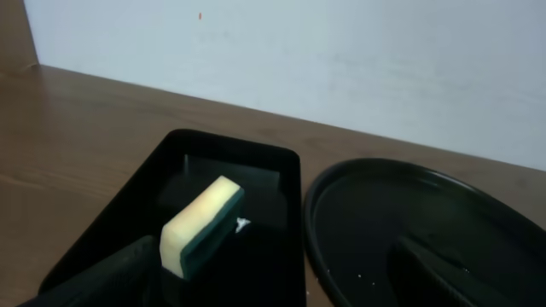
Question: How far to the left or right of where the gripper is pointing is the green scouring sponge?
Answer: 0.068 m left

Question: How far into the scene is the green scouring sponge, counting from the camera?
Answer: 0.235 m

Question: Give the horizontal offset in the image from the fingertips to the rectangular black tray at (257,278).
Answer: 0.017 m left

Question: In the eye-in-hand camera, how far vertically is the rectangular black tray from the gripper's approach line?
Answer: 0.155 m down

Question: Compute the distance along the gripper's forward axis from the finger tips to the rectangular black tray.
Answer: 0.117 m

